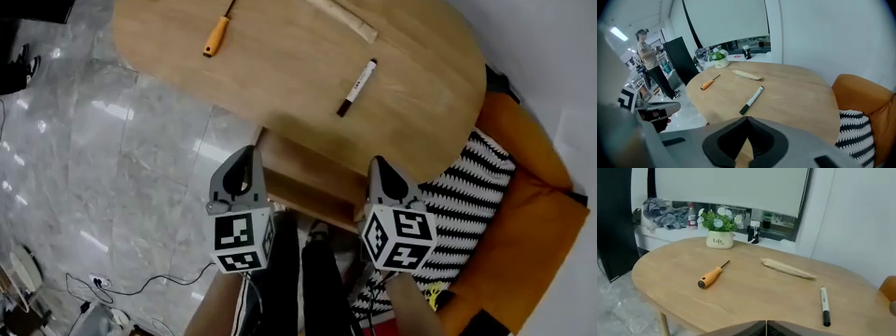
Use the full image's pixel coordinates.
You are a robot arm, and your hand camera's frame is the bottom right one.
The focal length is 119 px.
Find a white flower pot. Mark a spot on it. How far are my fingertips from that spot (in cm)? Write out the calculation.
Where the fingertips would meet: pixel (772, 314), depth ≈ 11.0 cm
White flower pot: pixel (717, 240), depth ≈ 49.9 cm
Forward = object depth - fingertip depth = 49.9 - 11.0 = 38.9 cm
Right of the fingertips ≈ -21.1 cm
Down from the fingertips ≈ -13.9 cm
Distance = √(forward² + right² + down²) = √(38.9² + (-21.1)² + (-13.9)²) = 46.4 cm
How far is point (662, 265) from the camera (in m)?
0.328
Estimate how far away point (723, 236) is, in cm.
50.1
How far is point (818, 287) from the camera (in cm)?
37.0
